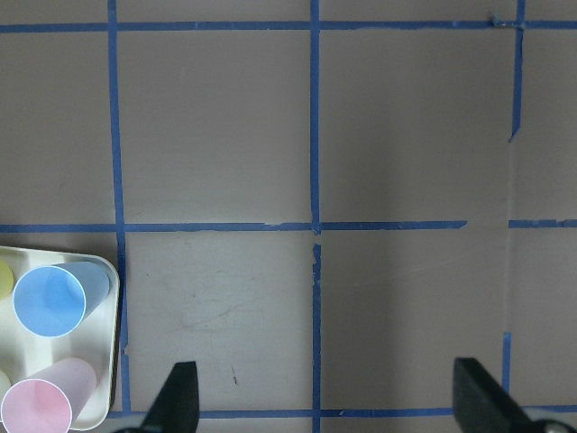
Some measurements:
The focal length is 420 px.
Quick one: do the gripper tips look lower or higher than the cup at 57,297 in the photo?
In the photo, the gripper tips appear lower than the cup at 57,297.
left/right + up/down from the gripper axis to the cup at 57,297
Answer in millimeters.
Go 287 mm left and 71 mm down.
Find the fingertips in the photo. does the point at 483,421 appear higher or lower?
In the photo, the point at 483,421 appears lower than the fingertips.
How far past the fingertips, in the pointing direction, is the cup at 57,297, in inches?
12.5 in from the fingertips.
